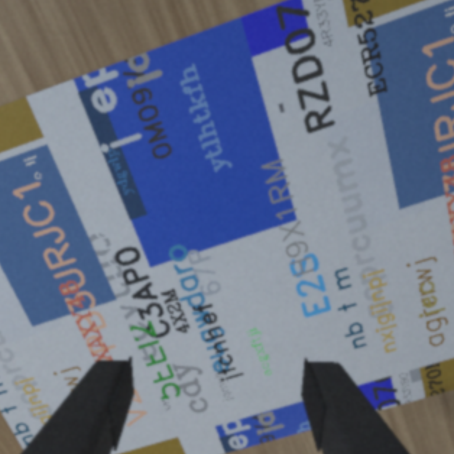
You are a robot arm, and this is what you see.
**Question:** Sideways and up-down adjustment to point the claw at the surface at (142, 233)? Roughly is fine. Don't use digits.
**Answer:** four centimetres left and one centimetre up

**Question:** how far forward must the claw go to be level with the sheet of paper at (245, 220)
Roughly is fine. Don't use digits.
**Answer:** eleven centimetres

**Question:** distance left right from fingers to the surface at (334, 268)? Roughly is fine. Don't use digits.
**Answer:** six centimetres right

